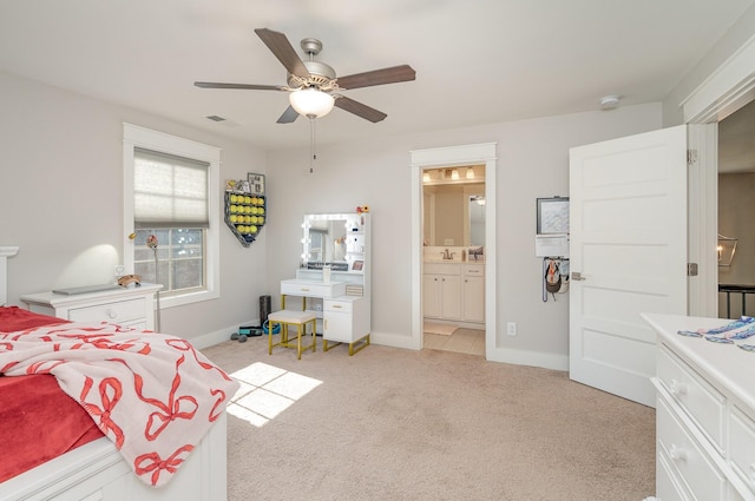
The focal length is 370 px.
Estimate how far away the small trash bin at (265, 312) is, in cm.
470.7
